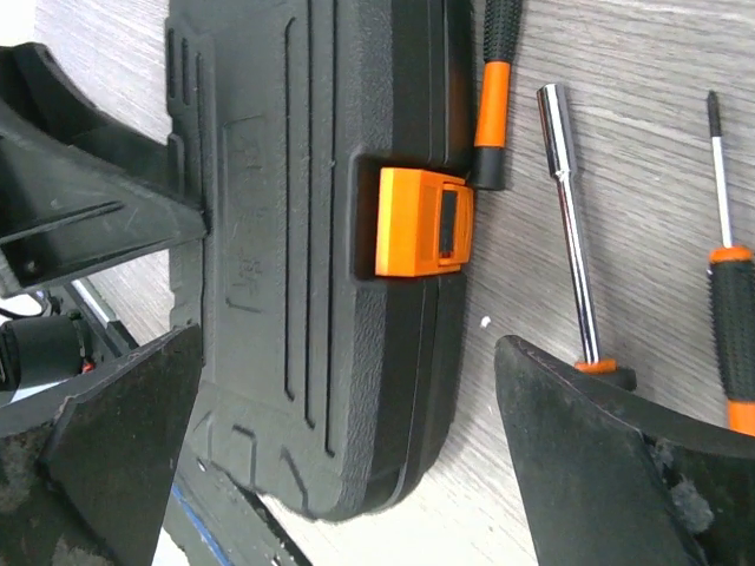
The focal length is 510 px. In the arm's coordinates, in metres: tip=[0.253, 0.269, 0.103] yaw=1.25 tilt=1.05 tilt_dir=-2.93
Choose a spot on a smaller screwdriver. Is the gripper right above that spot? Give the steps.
Smaller screwdriver: at (736, 301)
Spot straight below the gripper: (454, 325)
Offset right in the image ≈ 0.086 m
Offset up in the image ≈ 0.012 m
Image right, in the arm's axes = (cos(yaw), sin(yaw)) = (cos(1.25), sin(1.25)) = (0.315, 0.949)
Image up, in the arm's axes = (-sin(yaw), cos(yaw)) = (-0.949, 0.315)
Move = offset right * image right + offset up * image up = 0.086 * (0.315, 0.949) + 0.012 * (-0.949, 0.315) = (0.016, 0.085) m
Target = tip + move = (0.253, 0.269) + (0.016, 0.085) = (0.269, 0.354) m
Distance to move = sqrt(0.016^2 + 0.085^2) = 0.086 m
Lined up (within 0.02 m)? 0.086 >= 0.02, so no
